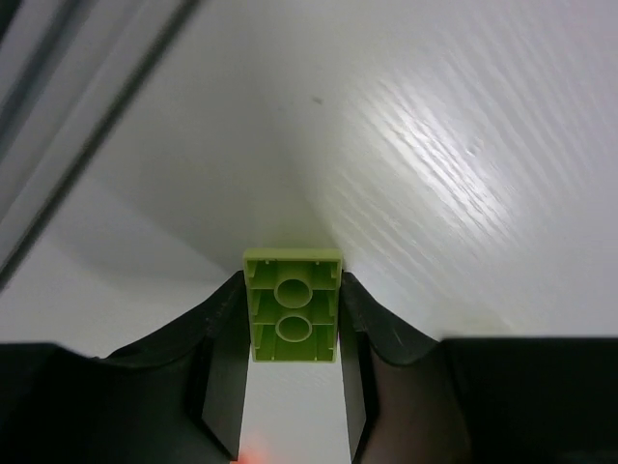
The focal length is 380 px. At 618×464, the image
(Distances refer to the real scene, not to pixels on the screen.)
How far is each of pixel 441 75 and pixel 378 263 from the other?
0.232 ft

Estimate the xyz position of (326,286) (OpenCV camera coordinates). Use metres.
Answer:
(0.005, 0.019, 0.131)

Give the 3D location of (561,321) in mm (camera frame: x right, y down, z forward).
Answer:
(112, 40, 169)

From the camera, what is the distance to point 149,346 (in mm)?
76

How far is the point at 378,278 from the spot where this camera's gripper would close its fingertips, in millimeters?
34

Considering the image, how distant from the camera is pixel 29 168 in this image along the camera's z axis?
126mm

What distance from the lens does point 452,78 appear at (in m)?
0.12

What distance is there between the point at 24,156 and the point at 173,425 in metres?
0.11

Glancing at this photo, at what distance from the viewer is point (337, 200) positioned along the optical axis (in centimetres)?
13.5

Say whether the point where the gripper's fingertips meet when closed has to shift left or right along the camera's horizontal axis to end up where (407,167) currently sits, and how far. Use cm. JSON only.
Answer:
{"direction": "right", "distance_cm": 4.0}

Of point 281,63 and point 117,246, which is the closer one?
point 281,63

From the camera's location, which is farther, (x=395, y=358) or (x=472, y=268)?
(x=472, y=268)

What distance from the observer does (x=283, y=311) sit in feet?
0.45

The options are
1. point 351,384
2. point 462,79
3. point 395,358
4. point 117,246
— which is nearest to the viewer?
point 395,358

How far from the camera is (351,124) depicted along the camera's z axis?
12.2 cm

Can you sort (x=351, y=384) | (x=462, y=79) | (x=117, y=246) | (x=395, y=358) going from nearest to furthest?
(x=395, y=358)
(x=351, y=384)
(x=462, y=79)
(x=117, y=246)

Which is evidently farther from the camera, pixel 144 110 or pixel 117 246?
pixel 117 246

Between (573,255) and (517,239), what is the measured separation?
0.087 feet

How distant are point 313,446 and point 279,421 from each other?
29mm

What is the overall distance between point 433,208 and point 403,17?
6.4cm

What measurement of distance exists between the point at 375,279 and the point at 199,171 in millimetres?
79

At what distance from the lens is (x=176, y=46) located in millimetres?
109

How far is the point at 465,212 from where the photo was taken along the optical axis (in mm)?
140

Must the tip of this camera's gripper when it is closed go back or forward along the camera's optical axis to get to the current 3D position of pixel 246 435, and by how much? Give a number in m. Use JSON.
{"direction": "forward", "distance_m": 0.055}

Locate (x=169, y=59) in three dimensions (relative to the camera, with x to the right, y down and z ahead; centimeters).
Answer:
(-4.2, -5.1, 11.1)

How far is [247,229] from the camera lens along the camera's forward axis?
0.460ft

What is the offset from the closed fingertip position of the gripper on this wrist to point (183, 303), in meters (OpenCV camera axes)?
(-0.047, 0.011, 0.007)
